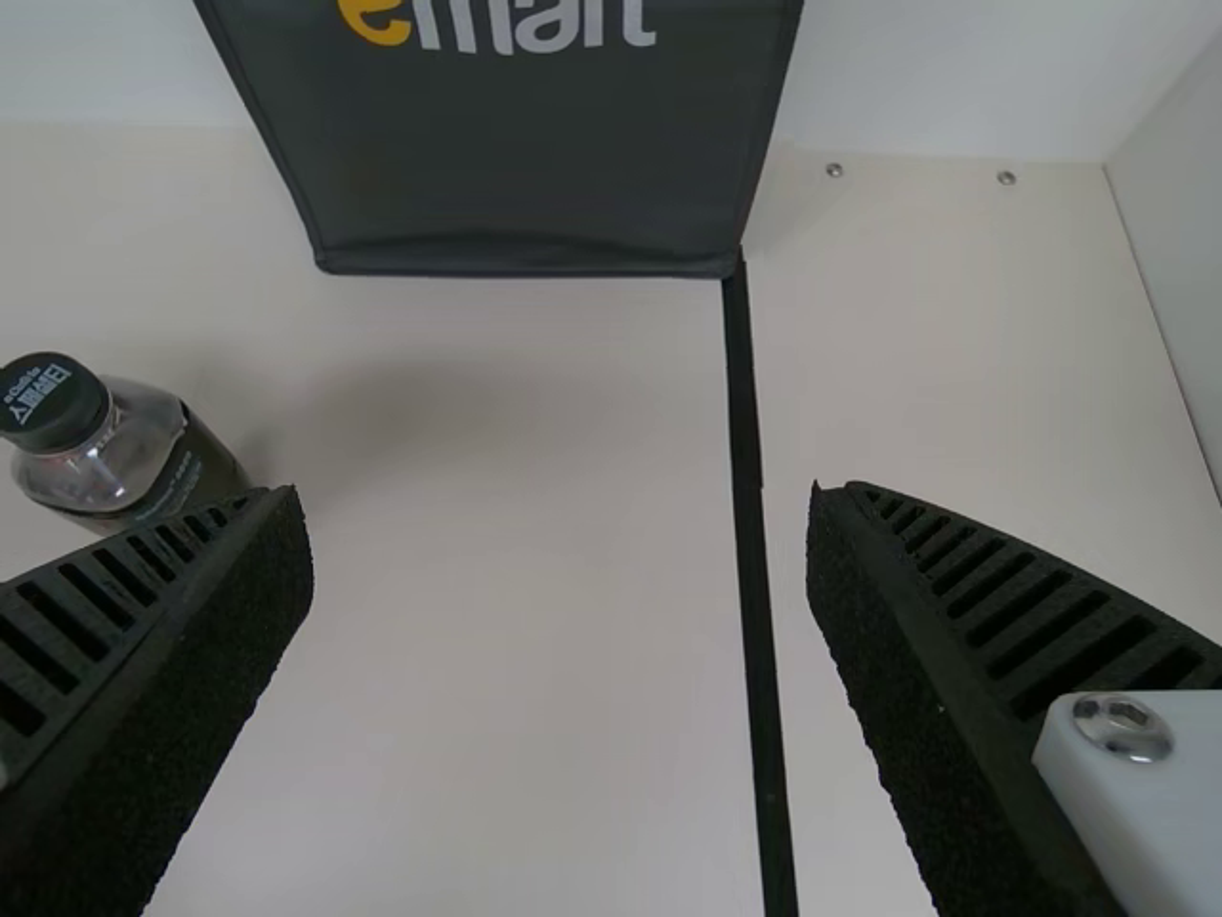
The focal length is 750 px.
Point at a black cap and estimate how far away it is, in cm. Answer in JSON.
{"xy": [52, 402], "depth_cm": 29.5}
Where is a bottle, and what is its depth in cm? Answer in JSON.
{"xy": [117, 457], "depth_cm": 32.0}
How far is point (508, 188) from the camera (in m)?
0.453
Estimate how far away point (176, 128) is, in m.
0.574
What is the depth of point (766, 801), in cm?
39.7
